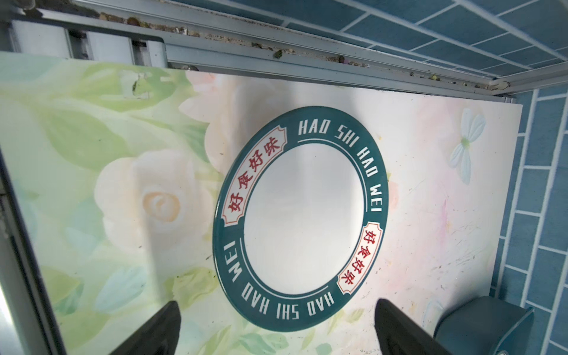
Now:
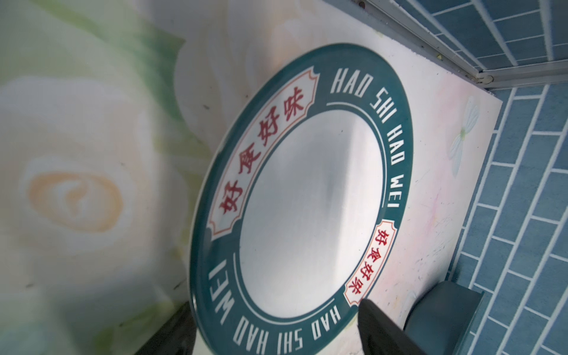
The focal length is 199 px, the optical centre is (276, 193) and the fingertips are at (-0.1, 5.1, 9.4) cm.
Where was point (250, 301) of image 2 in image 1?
[254, 273]
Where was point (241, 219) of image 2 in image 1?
[243, 216]
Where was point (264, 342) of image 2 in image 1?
[265, 306]
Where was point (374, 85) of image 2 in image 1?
[333, 124]
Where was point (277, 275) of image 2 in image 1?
[274, 258]
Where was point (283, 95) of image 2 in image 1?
[262, 143]
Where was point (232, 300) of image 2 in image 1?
[240, 269]
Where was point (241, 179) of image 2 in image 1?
[241, 192]
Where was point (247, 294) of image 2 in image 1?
[251, 268]
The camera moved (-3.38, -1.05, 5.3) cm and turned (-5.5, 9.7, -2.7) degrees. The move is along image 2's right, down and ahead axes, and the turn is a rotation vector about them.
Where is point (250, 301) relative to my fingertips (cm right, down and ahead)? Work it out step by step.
In image 1: (254, 273)
Lens distortion: small
With the camera's turn undone = (254, 273) rotated by (5.5, -9.7, 2.7) degrees = (217, 252)
Parallax in y = 252 - 301 = -49 px
Pixels from centre = 252 - 193 = 59 px
Depth = (focal length * move down - pixels from centre * move ahead) / parallax = (199 * (-1.05) - 59 * 5.3) / (-49) = (-208.95 - 312.7) / (-49) = -521.65 / (-49) = 10.6 cm
Right of the camera ~ -1.4 cm
Down from the camera ~ 5.3 cm
Offset = (right, down, depth) - fingertips = (-1.4, 5.3, 10.6) - (-0.1, 5.1, 9.4) = (-1.3, 0.2, 1.2) cm
If I closed now, would that point be between the fingertips? maybe
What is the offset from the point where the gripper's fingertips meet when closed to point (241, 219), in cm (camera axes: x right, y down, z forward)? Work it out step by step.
In image 1: (243, 216)
Lens distortion: small
With the camera's turn undone = (243, 216) rotated by (5.5, -9.7, 2.7) degrees = (207, 195)
Parallax in x = 207 - 241 = -34 px
Pixels from centre = 207 - 276 = -69 px
Depth = (focal length * move right - pixels from centre * move ahead) / parallax = (199 * (-3.38) - (-69) * 5.3) / (-34) = (-672.62 - (-365.7)) / (-34) = -306.92 / (-34) = 9.0 cm
Right of the camera = (x - centre x) * depth / focal length = (241 - 276) * 9.0 / 199 = -1.6 cm
Down from the camera = (y - centre y) * depth / focal length = (219 - 193) * 9.0 / 199 = 1.2 cm
Offset = (right, down, depth) - fingertips = (-1.6, 1.2, 9.0) - (-0.1, 5.1, 9.4) = (-1.5, -3.9, -0.4) cm
If I closed now, would that point be between the fingertips? no
